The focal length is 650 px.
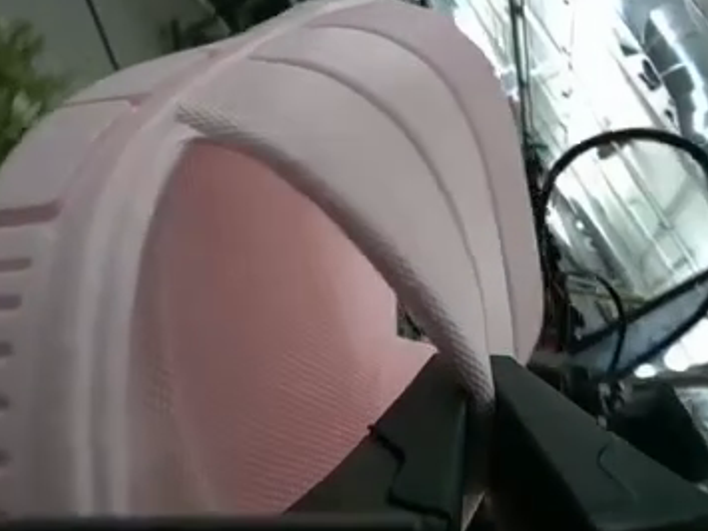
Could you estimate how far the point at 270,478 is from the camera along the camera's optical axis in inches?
5.45

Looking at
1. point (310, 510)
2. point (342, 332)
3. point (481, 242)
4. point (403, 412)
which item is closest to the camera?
point (310, 510)

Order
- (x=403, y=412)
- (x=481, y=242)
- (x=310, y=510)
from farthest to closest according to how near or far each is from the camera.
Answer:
(x=481, y=242) > (x=403, y=412) > (x=310, y=510)

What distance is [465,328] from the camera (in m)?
0.093

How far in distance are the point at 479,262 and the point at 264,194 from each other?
0.048 meters

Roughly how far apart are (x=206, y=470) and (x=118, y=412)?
0.047 metres

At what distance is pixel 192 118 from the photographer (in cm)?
8.9

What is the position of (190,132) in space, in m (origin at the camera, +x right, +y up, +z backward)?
(-0.022, 0.018, -0.090)

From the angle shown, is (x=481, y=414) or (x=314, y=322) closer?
(x=481, y=414)

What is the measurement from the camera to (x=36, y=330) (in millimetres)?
83

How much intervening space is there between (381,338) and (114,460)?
0.275ft

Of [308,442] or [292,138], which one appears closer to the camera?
[292,138]

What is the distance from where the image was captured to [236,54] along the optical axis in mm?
99

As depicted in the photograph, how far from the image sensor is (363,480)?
0.211 feet

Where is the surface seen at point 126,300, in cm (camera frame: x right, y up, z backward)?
(-2.9, -0.5, -8.7)

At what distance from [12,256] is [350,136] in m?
0.047

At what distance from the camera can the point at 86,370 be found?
8.3 cm

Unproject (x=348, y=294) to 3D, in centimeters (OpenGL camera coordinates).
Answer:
(-0.1, -0.7, -15.5)

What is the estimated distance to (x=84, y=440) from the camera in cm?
8.3

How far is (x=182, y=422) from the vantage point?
0.125 metres

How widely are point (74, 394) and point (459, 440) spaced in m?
0.048

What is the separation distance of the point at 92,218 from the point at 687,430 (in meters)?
0.362

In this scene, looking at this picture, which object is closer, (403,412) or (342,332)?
(403,412)
